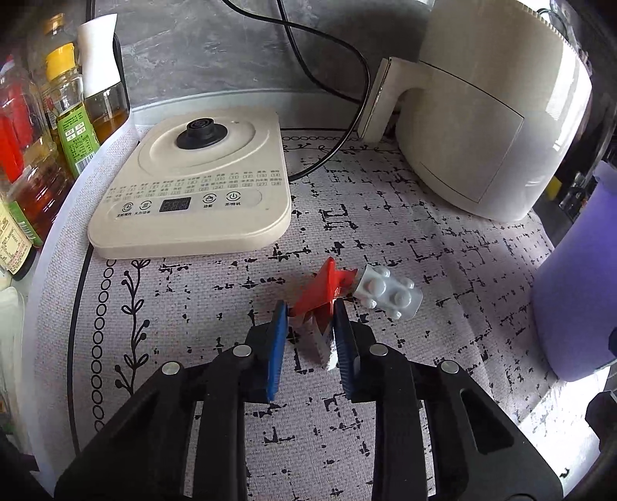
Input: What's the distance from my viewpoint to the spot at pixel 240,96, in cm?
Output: Around 26.3 cm
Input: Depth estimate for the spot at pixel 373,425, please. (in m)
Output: Around 0.104 m
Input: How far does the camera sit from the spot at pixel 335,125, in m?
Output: Around 0.315 m
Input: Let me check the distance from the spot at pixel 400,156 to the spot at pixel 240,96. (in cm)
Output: Around 22.9 cm
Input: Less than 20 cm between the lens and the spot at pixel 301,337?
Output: Yes
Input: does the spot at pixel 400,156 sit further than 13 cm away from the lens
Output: Yes
